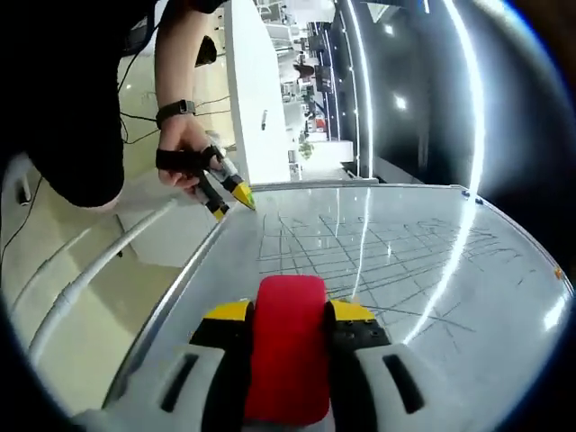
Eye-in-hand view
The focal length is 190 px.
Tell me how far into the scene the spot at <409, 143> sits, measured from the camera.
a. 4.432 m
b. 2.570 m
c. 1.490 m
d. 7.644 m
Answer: b. 2.570 m
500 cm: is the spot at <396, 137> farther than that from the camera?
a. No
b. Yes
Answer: a. No
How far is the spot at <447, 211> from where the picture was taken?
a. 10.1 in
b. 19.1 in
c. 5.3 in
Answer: a. 10.1 in
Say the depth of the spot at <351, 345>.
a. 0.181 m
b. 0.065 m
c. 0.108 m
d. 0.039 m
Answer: b. 0.065 m
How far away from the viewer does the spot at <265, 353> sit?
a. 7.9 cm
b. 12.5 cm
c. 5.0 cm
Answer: a. 7.9 cm
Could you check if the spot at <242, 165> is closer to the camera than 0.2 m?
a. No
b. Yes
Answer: a. No
